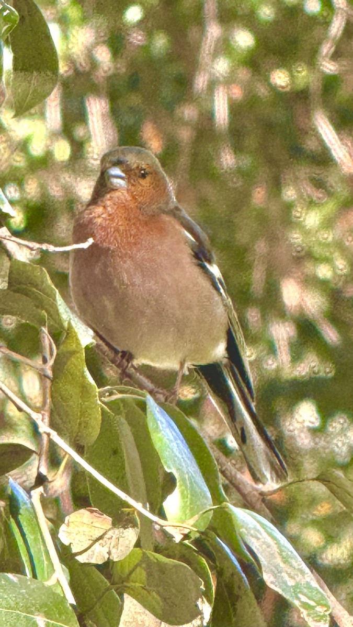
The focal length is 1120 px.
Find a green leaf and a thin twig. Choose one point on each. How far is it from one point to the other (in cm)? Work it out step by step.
Green leaf: pixel (178, 466), depth ≈ 37.7 cm
Thin twig: pixel (45, 400), depth ≈ 37.8 cm
Gap across the image ≈ 5.0 cm
Depth gap = 37.8 - 37.7 = 0.1 cm
Straight-line distance = sqrt(gap across the image^2 + depth gap^2) = sqrt(5.0^2 + 0.1^2) = 5.0 cm
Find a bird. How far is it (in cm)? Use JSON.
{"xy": [165, 294], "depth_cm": 45.4}
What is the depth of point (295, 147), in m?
0.449
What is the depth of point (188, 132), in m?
0.444
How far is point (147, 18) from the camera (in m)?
0.450
